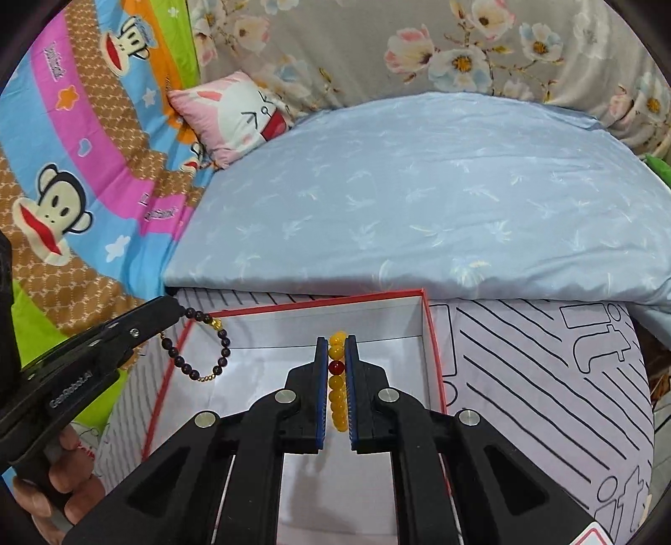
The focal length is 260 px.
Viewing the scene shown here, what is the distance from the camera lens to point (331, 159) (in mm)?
494

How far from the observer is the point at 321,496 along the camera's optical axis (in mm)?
151

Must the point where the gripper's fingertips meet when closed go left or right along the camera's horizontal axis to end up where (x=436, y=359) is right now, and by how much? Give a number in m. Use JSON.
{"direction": "right", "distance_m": 0.062}

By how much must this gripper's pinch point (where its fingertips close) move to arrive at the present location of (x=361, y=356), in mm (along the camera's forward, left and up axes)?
(106, -22, -32)

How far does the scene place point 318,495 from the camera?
15.2 cm

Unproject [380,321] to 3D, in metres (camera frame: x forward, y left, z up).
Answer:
(0.221, -0.038, -0.034)

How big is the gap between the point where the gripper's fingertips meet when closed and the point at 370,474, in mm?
117

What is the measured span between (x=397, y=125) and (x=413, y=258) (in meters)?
0.51

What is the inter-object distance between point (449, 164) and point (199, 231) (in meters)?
0.46

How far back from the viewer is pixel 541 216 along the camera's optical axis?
9.73 inches

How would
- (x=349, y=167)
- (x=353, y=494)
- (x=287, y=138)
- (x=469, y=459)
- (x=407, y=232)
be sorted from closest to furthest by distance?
1. (x=469, y=459)
2. (x=353, y=494)
3. (x=407, y=232)
4. (x=349, y=167)
5. (x=287, y=138)

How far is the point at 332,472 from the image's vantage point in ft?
0.54

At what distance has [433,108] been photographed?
62.4cm

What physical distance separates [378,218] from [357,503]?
0.30 m

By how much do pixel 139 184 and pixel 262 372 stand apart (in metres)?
0.56

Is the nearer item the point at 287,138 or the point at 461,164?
the point at 461,164

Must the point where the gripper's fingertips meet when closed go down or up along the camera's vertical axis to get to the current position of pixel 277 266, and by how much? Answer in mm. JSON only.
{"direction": "up", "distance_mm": 55}

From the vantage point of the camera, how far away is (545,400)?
0.15 meters

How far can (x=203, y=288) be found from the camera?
14.68 inches

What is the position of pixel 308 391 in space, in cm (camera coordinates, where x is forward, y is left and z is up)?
(7.9, 0.9, -3.5)

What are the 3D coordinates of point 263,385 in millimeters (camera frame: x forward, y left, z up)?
(237, 73, -102)

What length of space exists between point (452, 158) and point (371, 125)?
0.33 metres

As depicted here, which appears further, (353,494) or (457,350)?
(457,350)

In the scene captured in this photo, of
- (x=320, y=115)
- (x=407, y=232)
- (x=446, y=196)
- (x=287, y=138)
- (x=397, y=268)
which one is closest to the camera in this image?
(x=397, y=268)

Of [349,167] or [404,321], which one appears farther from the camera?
[349,167]

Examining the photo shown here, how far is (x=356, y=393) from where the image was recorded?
3.02 inches

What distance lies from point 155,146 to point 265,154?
0.34 m
